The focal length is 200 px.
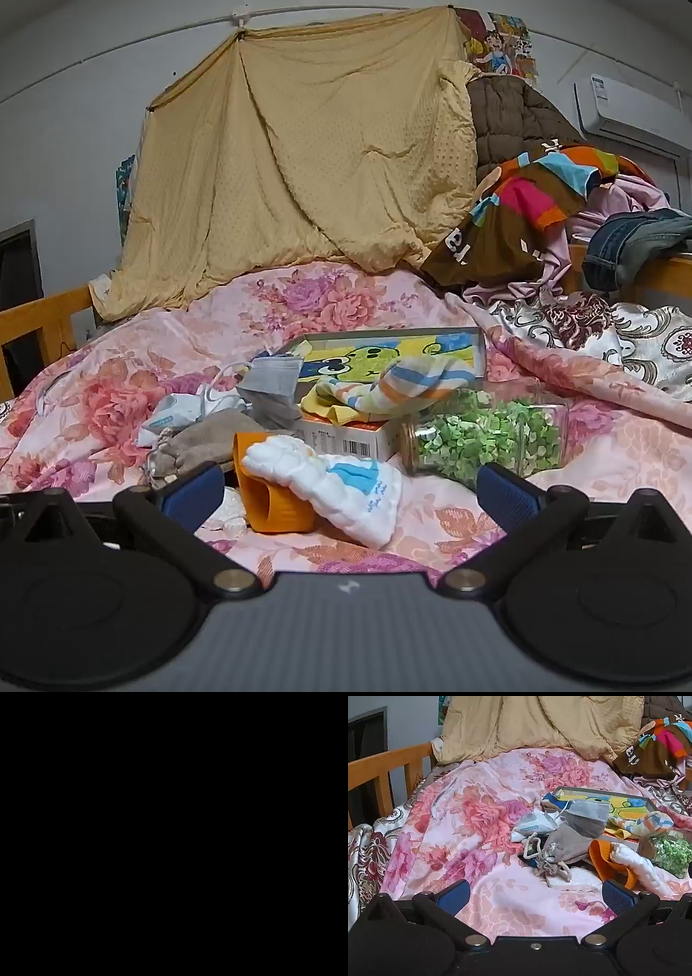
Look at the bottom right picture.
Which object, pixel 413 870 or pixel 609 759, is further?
pixel 609 759

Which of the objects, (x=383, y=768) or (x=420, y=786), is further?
(x=420, y=786)

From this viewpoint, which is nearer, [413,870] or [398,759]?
[413,870]

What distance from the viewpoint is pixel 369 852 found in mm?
256

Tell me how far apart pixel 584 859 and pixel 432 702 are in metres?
1.485

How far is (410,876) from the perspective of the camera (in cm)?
26.5

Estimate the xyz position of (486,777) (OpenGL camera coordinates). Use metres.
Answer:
(-0.110, 0.189, -0.643)

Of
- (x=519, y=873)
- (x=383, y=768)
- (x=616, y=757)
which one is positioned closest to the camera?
(x=519, y=873)

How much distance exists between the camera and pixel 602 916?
0.229 metres

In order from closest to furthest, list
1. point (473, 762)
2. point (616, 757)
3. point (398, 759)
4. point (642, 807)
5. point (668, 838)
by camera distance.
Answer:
point (668, 838)
point (398, 759)
point (642, 807)
point (473, 762)
point (616, 757)

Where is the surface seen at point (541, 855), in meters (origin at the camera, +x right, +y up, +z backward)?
(0.032, -0.028, -0.307)

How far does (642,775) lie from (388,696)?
1.816 meters

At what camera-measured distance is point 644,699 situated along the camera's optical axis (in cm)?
76.1

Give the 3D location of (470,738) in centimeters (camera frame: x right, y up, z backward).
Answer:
(-27.6, 52.0, -99.3)

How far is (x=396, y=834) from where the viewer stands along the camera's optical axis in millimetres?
317

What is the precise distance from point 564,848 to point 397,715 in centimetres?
161.7

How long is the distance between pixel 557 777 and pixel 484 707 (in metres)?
0.670

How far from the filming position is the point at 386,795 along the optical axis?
18.38 inches

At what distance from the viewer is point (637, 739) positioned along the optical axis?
0.831m

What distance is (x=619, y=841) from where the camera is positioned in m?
0.386

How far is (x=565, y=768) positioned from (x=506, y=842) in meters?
0.637

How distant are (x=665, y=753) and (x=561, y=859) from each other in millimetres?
769

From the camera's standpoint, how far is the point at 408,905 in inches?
3.44
